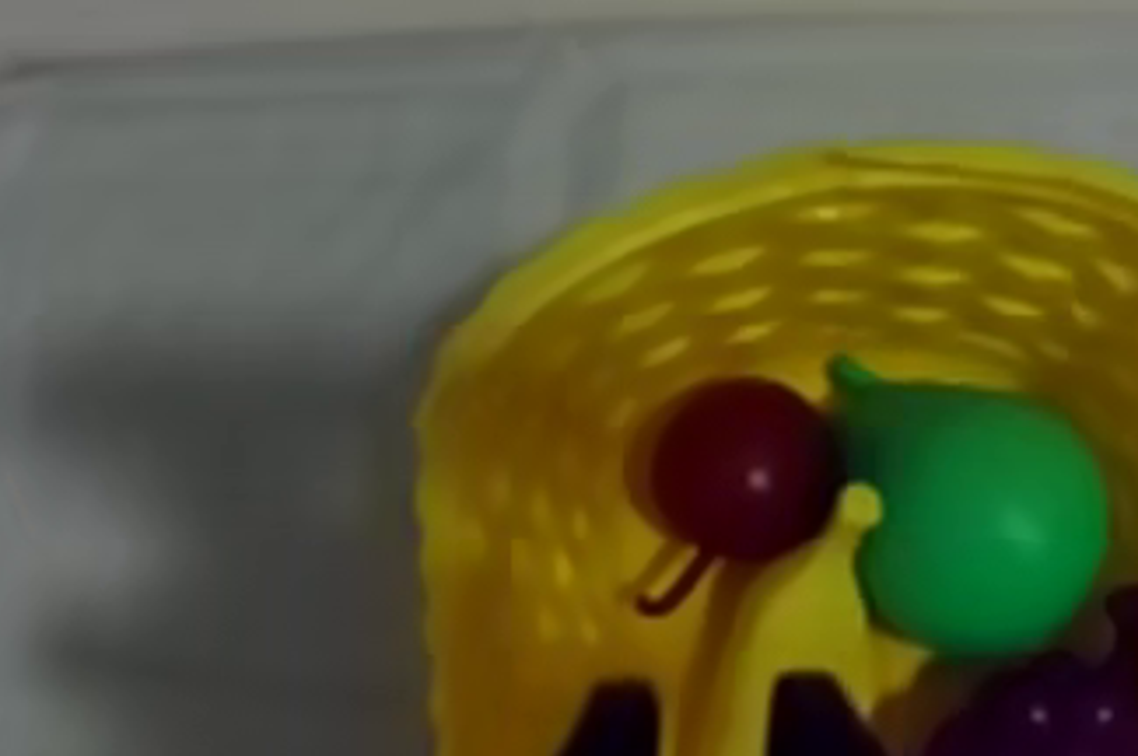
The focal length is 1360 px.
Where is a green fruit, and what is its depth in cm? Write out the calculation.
Location: (978, 467)
Edge pixels: (962, 387), (999, 654)
Size in the image = √((999 - 962)² + (654 - 387)²) = 270 px
Physical size ≈ 6.7 cm
Distance from the camera = focal length × physical size / size in the image = 1360 × 6.7 / 270 = 33.7 cm
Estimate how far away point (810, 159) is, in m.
0.299
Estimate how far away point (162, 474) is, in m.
0.407
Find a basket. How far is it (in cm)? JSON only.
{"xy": [992, 267], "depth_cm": 32.3}
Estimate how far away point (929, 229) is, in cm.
31.6
